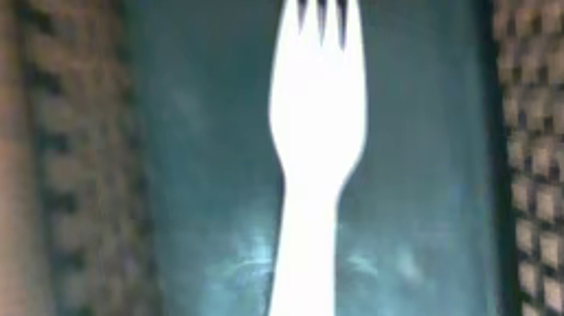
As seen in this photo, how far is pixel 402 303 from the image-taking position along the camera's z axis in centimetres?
22.0

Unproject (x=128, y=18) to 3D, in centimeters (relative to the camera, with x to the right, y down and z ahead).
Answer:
(-4.5, -4.1, 20.5)

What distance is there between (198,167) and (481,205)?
0.085m

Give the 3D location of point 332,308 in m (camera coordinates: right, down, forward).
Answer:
(0.015, 0.045, 0.219)

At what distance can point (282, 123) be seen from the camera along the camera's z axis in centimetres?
20.9

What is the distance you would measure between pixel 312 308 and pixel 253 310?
0.059 ft

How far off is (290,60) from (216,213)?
0.051 m

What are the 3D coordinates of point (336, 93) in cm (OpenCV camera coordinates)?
(1.5, -1.9, 20.7)

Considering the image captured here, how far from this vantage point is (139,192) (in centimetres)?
20.9

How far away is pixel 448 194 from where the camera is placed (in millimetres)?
216

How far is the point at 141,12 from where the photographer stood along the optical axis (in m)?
0.205

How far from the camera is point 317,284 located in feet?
0.716

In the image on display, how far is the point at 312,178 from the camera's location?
213 mm

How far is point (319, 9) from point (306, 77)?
0.020 meters

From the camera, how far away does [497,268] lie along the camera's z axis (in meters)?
0.220

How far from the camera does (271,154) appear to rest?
213mm
